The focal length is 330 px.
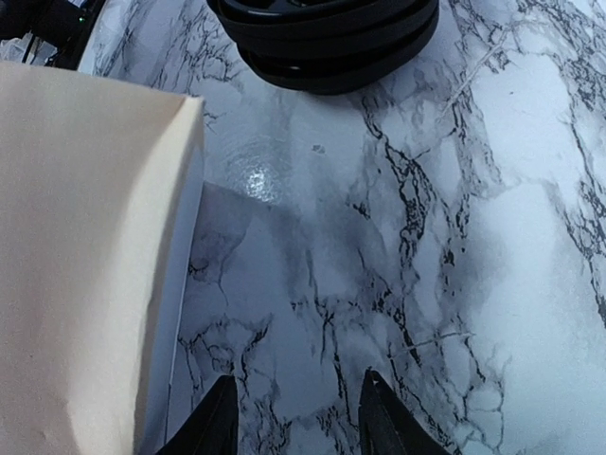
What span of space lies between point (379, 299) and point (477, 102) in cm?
8.3

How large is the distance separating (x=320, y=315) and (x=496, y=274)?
2.53 inches

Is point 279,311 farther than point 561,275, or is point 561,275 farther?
point 279,311

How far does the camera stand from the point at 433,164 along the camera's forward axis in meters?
0.110

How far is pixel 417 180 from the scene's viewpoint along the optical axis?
0.111 m

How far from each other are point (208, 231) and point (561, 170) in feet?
0.488

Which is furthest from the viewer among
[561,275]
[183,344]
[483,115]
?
[183,344]

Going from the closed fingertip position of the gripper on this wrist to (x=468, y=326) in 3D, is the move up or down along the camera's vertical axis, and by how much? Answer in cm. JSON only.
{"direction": "up", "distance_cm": 1.8}

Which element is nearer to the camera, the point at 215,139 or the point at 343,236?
the point at 343,236

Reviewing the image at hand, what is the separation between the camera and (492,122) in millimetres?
102

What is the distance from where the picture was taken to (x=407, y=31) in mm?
91

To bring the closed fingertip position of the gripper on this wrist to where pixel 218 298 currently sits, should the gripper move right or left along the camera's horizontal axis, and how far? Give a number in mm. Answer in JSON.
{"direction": "left", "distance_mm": 35}

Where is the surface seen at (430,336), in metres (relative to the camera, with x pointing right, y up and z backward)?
(0.045, -0.037, -0.099)

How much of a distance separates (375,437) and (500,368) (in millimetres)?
48

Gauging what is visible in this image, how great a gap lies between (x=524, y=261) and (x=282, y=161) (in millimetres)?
102

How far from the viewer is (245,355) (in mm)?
127

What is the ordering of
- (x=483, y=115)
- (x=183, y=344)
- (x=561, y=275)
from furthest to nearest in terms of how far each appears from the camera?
1. (x=183, y=344)
2. (x=483, y=115)
3. (x=561, y=275)

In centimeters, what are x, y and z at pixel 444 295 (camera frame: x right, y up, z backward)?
(5.0, -2.3, -10.0)

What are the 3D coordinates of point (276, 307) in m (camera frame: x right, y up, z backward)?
(-0.008, -0.032, -0.126)

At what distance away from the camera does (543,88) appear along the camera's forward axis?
0.308ft

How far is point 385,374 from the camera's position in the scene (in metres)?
0.103

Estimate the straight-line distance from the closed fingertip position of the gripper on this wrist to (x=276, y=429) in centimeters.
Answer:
3.8

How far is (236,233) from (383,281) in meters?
0.066

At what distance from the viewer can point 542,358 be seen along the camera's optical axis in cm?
8.0

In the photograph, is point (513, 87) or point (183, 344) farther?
point (183, 344)

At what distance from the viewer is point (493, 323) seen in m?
0.091

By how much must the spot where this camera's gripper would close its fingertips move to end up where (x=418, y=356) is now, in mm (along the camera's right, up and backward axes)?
(40, 7, -6)
